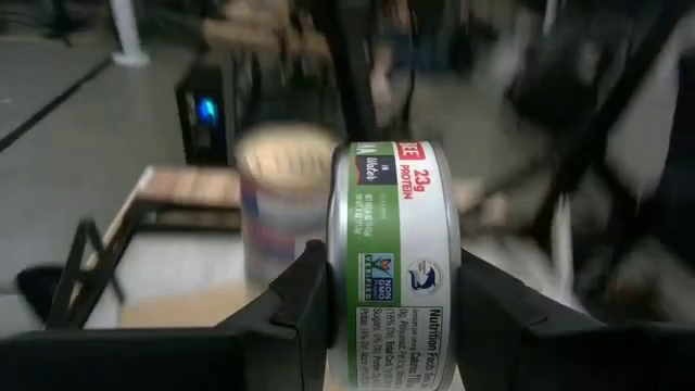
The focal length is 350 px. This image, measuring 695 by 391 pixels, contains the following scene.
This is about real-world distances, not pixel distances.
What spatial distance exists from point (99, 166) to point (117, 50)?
5.853 ft

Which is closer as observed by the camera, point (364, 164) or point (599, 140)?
point (364, 164)

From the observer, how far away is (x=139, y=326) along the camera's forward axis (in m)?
0.385

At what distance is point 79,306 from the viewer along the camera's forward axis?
43.2 centimetres

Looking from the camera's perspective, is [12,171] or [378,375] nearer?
[378,375]

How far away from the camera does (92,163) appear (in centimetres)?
183.8

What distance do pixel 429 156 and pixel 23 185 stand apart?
221.1 cm

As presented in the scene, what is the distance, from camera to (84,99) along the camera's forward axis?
7.614 feet

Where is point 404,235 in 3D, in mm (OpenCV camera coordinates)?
(13, 9, 86)

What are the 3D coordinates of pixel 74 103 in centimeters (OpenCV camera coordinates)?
(-180.3, -62.0, 226.9)

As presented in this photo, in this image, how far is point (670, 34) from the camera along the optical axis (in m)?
0.477

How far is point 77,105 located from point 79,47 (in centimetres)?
111.8

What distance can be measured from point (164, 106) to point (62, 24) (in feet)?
6.333

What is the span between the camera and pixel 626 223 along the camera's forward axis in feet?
2.406

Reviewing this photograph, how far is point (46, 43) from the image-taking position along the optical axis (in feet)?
9.548

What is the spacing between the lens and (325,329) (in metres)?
0.082

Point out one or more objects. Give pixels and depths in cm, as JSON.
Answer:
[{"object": "labelled side wall", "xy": [380, 218], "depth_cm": 8.7}]

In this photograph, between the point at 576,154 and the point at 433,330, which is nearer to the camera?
the point at 433,330
